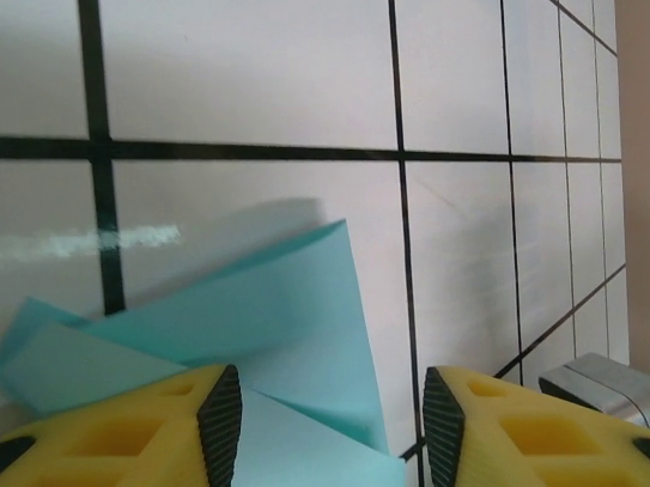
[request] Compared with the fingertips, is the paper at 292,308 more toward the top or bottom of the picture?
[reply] Top
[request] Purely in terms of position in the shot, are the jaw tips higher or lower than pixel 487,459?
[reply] Higher
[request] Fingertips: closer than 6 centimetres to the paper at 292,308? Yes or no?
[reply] Yes
